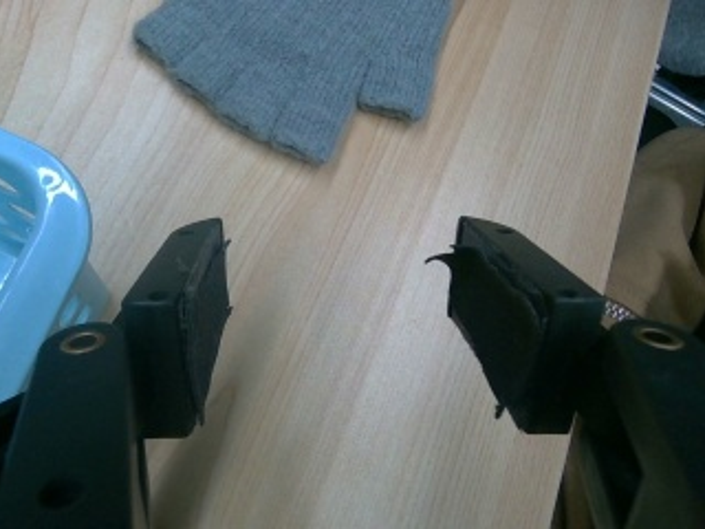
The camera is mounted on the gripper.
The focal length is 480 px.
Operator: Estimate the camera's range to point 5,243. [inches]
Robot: 5.8 inches or so.
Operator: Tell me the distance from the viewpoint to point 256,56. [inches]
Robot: About 7.5 inches from the camera.
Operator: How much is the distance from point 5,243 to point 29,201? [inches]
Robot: Close to 3.1 inches.
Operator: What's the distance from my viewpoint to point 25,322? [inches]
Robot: 3.0 inches from the camera.
